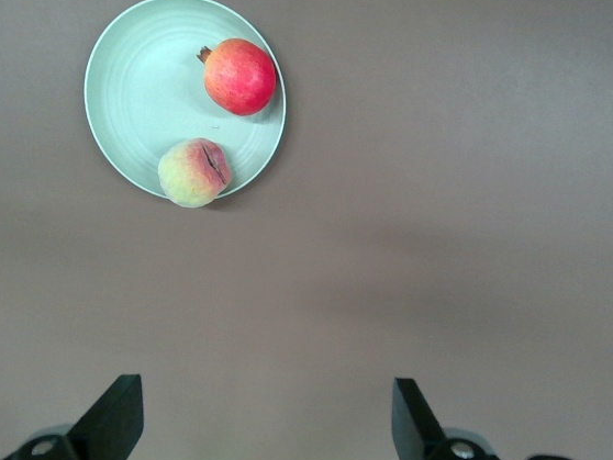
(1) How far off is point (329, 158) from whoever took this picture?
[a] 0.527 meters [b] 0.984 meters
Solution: [a] 0.527 meters
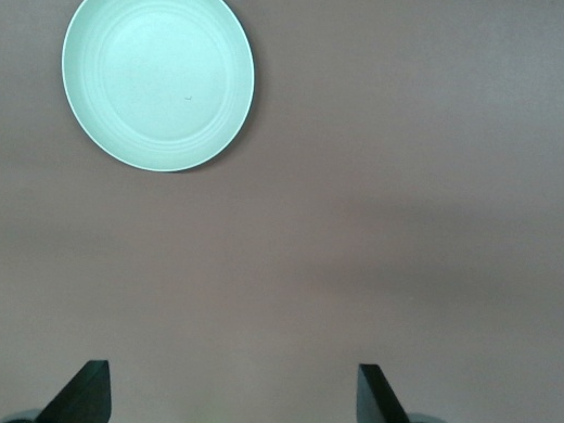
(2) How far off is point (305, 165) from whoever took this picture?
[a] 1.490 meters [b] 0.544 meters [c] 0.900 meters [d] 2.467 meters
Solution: [b] 0.544 meters
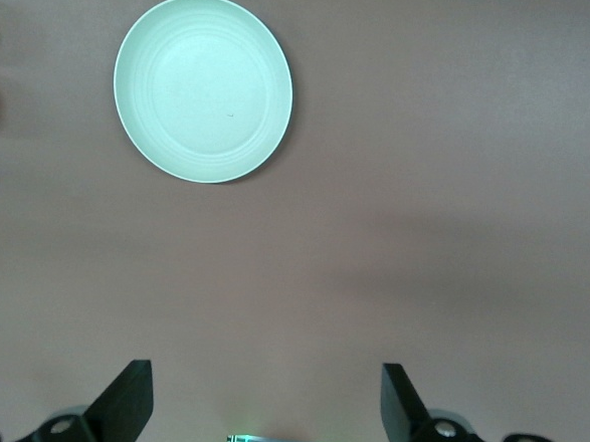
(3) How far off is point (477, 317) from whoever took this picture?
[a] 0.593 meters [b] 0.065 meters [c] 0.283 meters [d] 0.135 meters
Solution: [a] 0.593 meters
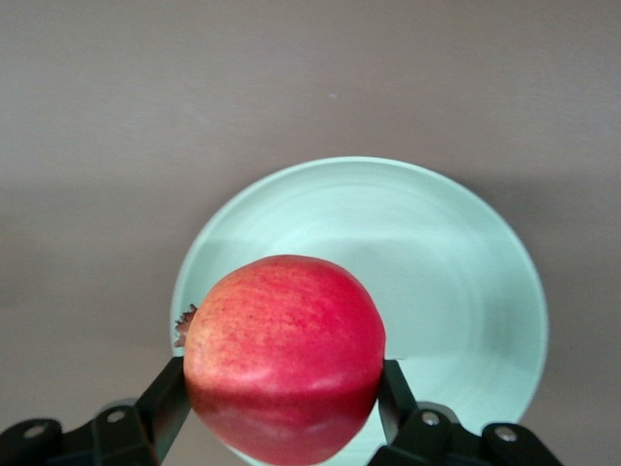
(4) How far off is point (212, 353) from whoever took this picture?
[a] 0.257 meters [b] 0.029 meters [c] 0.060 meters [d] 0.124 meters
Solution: [d] 0.124 meters
